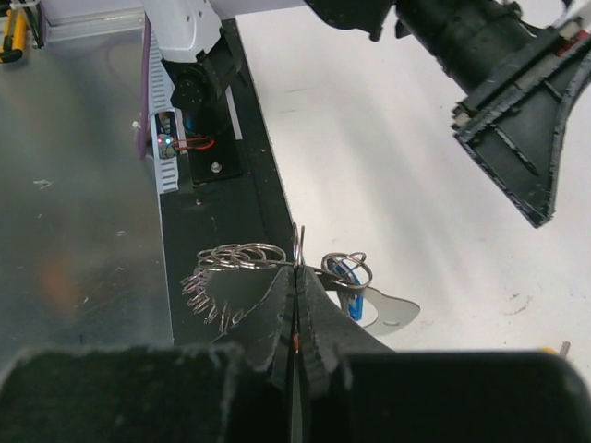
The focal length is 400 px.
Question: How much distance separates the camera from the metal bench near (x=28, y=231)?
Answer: 50.9 centimetres.

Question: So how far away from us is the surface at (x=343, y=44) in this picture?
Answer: 68.5 centimetres.

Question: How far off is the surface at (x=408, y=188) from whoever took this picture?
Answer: 54.2 centimetres.

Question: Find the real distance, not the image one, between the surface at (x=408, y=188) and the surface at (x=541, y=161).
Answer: 27.7 centimetres.

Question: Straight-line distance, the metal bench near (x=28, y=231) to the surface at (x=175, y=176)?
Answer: 19.7 centimetres.

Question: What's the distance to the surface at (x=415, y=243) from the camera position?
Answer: 50.2 centimetres.

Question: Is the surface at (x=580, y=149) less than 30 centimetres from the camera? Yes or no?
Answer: No.

